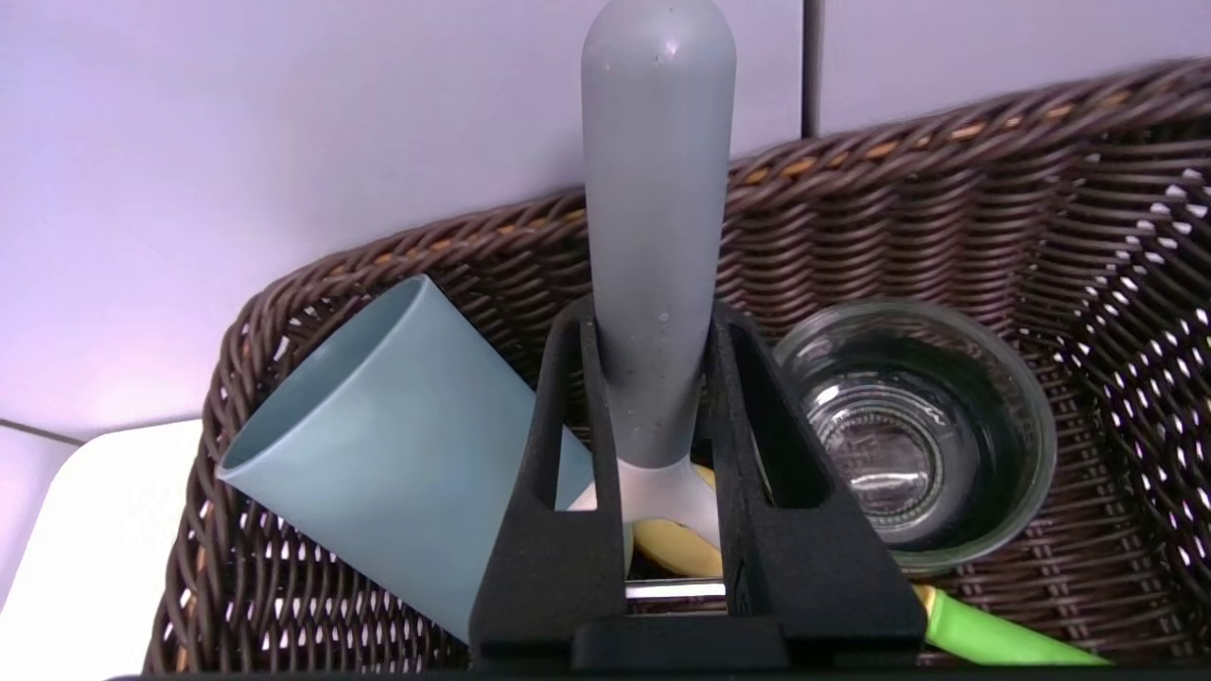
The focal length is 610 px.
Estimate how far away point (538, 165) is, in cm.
16.8
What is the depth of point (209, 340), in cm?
25.1
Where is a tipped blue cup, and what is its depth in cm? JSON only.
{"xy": [379, 445], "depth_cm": 13.8}
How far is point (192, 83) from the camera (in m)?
0.140
